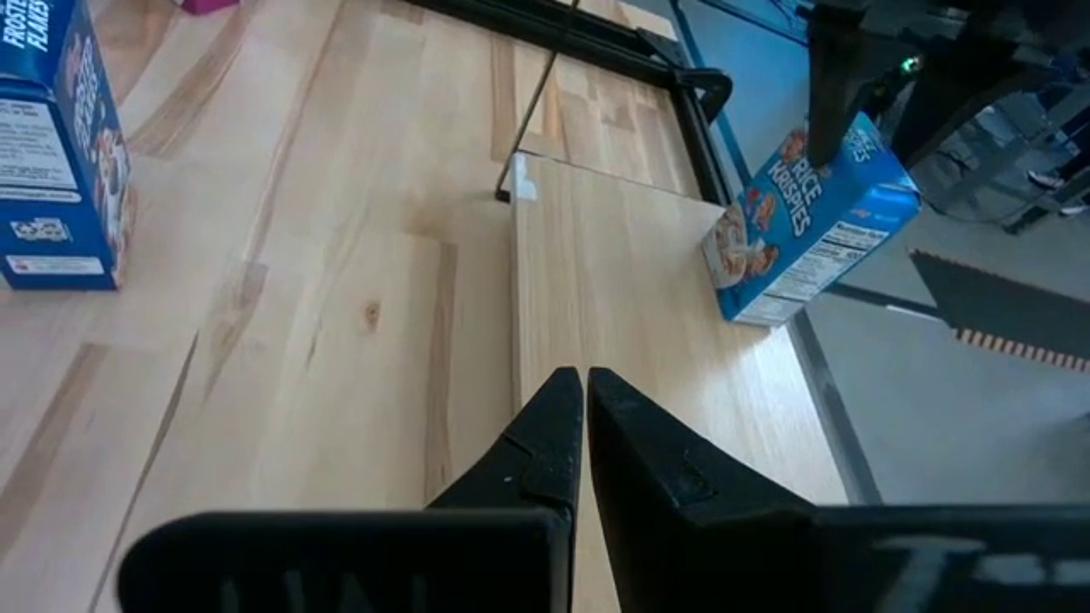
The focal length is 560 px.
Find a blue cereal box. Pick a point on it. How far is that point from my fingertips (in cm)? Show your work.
Where the fingertips would meet: pixel (594, 398), depth ≈ 10.9 cm
Blue cereal box: pixel (811, 215), depth ≈ 30.2 cm
Forward = object depth - fingertip depth = 30.2 - 10.9 = 19.3 cm
Right of the fingertips ≈ 13.8 cm
Down from the fingertips ≈ -6.7 cm
Total distance = sqrt(forward^2 + right^2 + down^2) = sqrt(19.3^2 + 13.8^2 + (-6.7)^2) = 24.7 cm
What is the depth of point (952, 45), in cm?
27.9
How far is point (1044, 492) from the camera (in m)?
1.806
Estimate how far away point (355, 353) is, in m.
0.303
